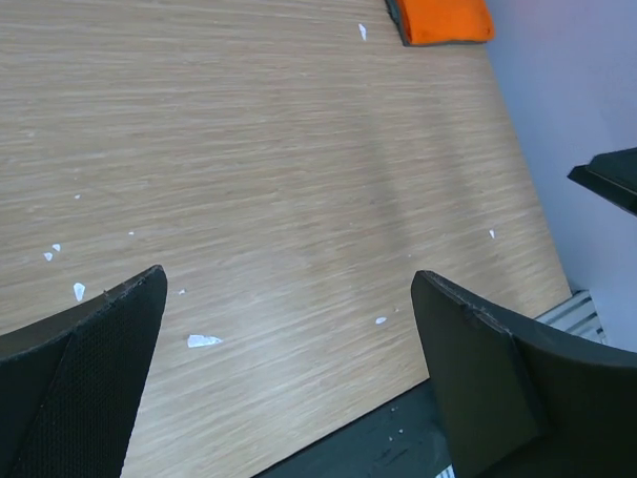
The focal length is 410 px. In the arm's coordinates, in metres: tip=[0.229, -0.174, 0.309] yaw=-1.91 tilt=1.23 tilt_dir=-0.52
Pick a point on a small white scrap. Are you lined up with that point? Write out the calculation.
Small white scrap: pixel (197, 340)
Where the gripper would land, going straight down: (154, 329)
Gap right in the image ≈ 0.043 m
Gap up in the image ≈ -0.009 m
Image right, in the arm's axes = (cos(yaw), sin(yaw)) = (cos(-1.91), sin(-1.91)) = (-0.333, -0.943)
Image up, in the arm's axes = (-sin(yaw), cos(yaw)) = (0.943, -0.333)
Move = gap right · image right + gap up · image up = 0.043 · (-0.333, -0.943) + (-0.009) · (0.943, -0.333) = (-0.023, -0.038) m
New position = tip + move = (0.229, -0.174) + (-0.023, -0.038) = (0.206, -0.212) m
Length of the move = √((-0.023)² + (-0.038)²) = 0.044 m
Lined up (within 0.02 m)? 0.044 ≥ 0.02, so no
